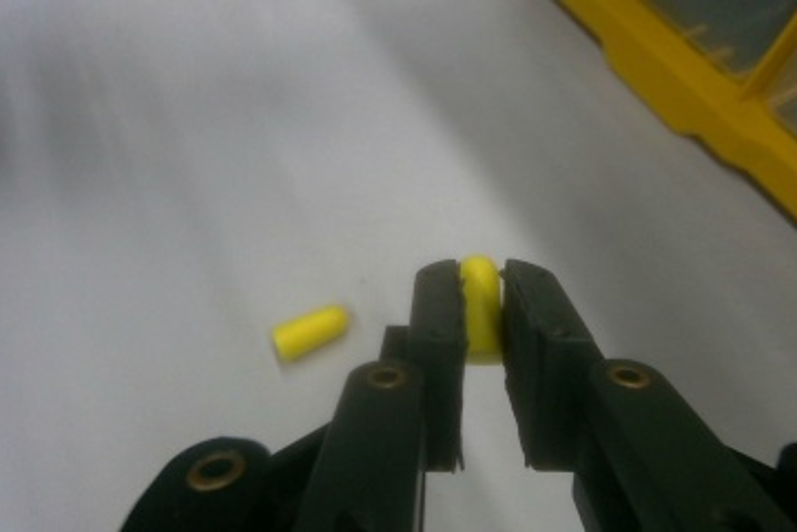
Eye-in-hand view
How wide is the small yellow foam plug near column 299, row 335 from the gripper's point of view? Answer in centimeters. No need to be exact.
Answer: The width of the small yellow foam plug near column 299, row 335 is 1 centimetre.
